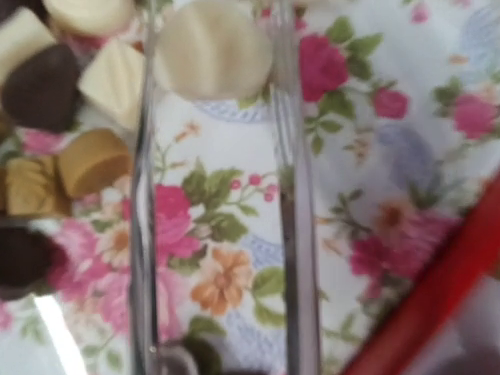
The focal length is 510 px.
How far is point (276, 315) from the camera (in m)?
0.179
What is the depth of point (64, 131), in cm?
19.0
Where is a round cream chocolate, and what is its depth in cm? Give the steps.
Position in the image: (212, 46)
Endpoints: (156, 49), (271, 49)
Size in pixels = 271 - 156 = 115 px
True size ≈ 3.2 cm
Depth = focal length * true size / size in pixels = 510 * 3.2 / 115 = 14.2 cm
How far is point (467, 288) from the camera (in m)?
0.118
